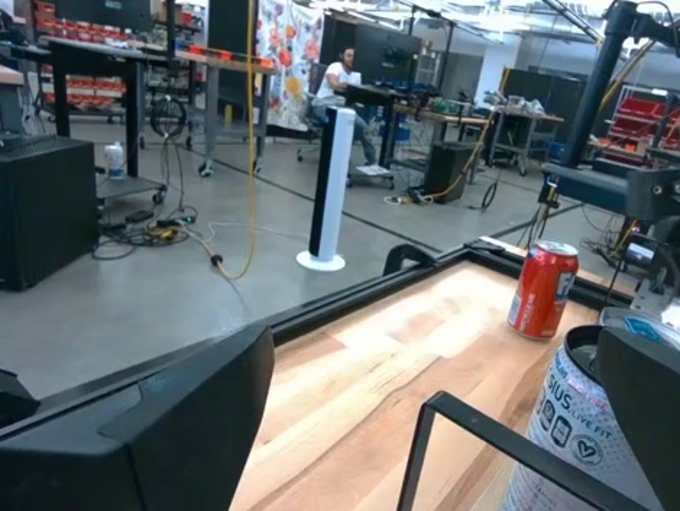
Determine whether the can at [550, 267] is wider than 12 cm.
no

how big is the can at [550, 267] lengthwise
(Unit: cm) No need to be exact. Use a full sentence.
In real life, the can at [550, 267] is about 13 cm long.

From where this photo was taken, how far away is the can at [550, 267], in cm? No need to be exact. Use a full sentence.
The can at [550, 267] appears at a camera distance of 58 cm.

